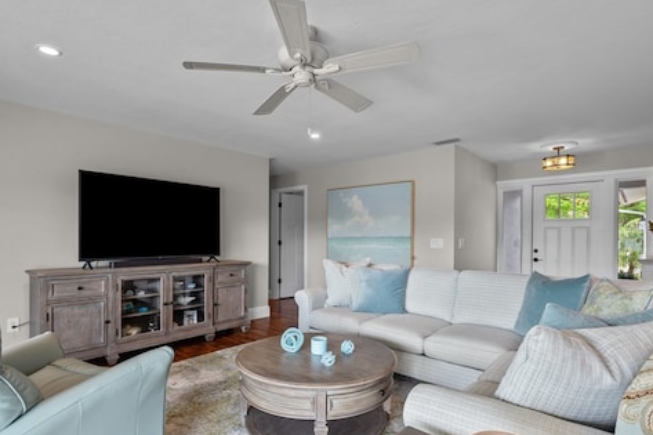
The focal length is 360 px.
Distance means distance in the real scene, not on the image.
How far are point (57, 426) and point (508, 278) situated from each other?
2862mm

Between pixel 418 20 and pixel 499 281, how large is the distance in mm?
1979

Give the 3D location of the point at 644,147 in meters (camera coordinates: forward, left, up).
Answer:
(4.53, -4.02, 0.88)

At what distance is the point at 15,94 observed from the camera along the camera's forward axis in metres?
3.01

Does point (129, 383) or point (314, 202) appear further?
point (314, 202)

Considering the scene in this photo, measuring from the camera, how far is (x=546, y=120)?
141 inches

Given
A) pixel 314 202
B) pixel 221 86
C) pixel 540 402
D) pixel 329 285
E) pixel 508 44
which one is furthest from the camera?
pixel 314 202

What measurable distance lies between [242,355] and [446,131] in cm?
320

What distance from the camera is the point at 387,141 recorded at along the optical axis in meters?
4.45

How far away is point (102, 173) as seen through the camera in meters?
3.55

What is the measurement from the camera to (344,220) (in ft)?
18.7

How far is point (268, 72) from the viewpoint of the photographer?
6.45 feet

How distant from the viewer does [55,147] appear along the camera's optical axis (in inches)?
134

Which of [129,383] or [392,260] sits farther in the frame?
[392,260]

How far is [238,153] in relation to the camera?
16.1 ft

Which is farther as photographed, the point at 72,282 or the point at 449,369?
the point at 72,282

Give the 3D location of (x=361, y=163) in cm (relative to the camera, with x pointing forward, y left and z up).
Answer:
(555, -54, 81)

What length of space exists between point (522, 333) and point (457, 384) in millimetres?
582

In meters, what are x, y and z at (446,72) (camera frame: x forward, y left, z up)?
(2.57, -0.85, 1.01)

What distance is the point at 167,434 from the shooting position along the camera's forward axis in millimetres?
2008

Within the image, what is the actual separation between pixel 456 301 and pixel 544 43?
1917 mm

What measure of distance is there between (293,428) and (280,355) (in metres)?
0.43

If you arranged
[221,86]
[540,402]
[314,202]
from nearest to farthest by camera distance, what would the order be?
[540,402]
[221,86]
[314,202]
